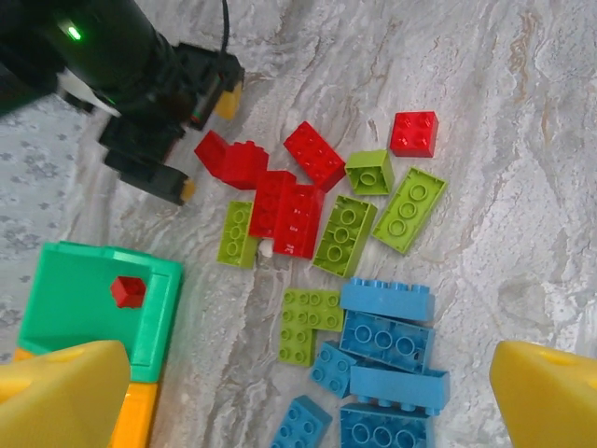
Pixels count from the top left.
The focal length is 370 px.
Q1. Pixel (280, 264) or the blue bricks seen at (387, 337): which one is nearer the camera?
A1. blue bricks seen at (387, 337)

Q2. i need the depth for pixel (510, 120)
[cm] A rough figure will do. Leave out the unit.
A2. 27

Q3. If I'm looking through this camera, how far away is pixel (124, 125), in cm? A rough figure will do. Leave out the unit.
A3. 28

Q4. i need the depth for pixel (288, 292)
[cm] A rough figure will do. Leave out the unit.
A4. 32

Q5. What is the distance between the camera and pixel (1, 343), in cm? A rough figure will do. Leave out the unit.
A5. 54

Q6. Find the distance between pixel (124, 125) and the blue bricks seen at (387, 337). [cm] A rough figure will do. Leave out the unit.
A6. 26

